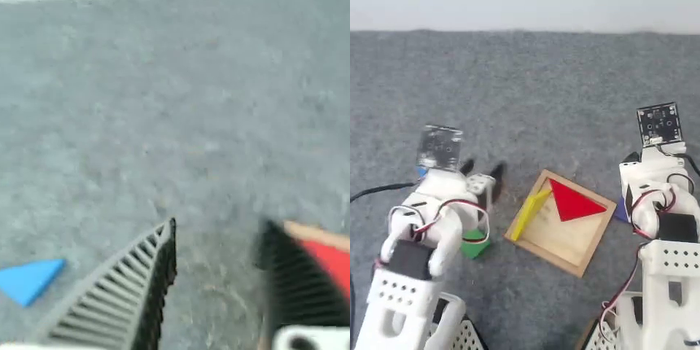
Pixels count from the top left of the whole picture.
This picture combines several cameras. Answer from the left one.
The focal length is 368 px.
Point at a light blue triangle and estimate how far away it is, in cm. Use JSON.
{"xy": [25, 279], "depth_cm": 21.3}
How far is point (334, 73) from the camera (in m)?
0.262
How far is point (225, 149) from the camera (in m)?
0.242
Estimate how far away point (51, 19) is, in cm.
29.9
